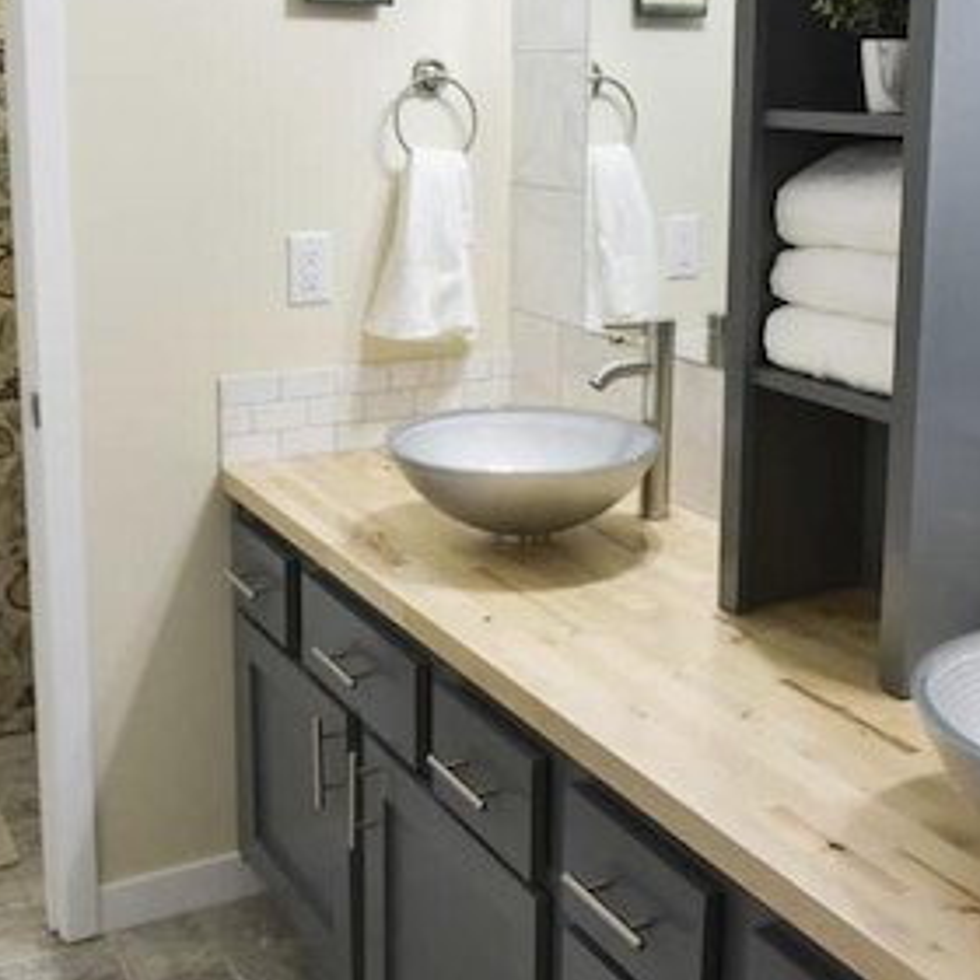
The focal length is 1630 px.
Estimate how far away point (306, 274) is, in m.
2.748
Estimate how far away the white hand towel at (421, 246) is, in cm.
276.0
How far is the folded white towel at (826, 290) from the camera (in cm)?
182.4
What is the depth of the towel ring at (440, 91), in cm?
277.3
